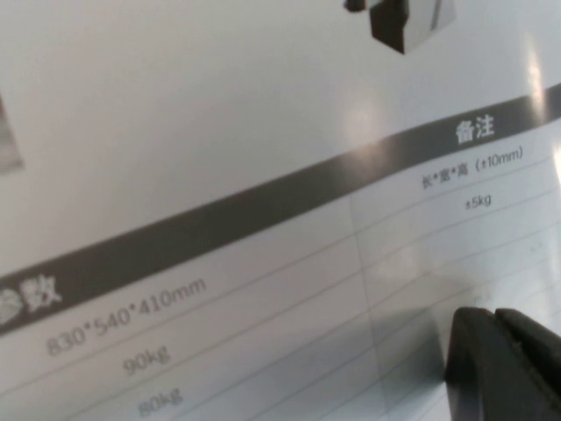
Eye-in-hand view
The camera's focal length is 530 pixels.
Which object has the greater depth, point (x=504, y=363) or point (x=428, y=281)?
point (x=428, y=281)
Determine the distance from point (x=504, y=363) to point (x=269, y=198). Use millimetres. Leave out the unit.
48
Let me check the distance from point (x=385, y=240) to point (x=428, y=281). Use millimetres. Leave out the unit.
15
